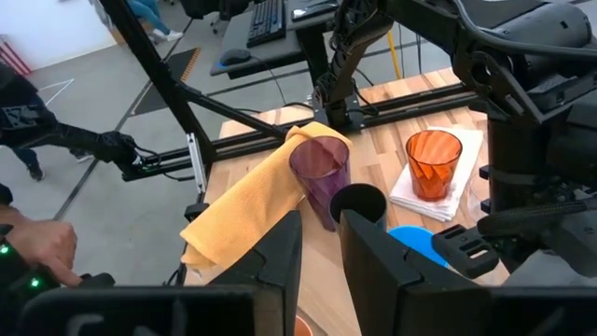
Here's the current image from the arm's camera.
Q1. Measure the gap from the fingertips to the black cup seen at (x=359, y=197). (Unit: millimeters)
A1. 335 mm

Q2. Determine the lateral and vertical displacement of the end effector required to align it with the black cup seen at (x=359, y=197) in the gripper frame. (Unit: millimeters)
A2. right 81 mm / down 133 mm

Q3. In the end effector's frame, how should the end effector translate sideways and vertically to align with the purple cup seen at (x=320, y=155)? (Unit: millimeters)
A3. right 31 mm / down 102 mm

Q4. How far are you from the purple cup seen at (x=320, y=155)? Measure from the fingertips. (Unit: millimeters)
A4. 412 mm

